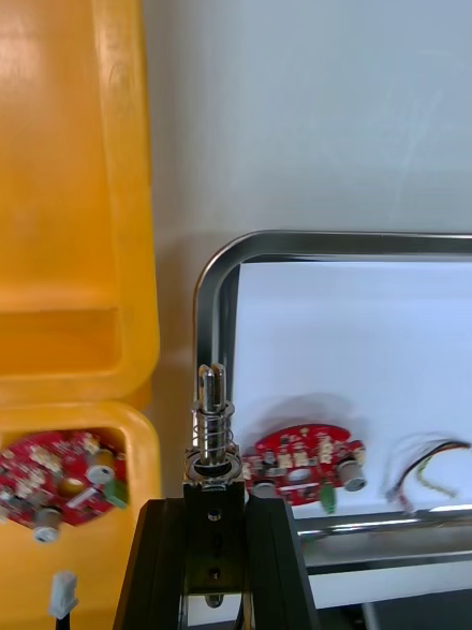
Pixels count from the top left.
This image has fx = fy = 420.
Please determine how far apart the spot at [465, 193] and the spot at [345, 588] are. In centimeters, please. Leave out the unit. 34.6
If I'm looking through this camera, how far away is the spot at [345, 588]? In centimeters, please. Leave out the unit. 38.2
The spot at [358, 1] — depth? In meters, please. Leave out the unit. 0.205
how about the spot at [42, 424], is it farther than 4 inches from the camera yes
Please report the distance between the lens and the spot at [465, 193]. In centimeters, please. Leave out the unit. 25.2
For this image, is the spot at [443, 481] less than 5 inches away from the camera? no
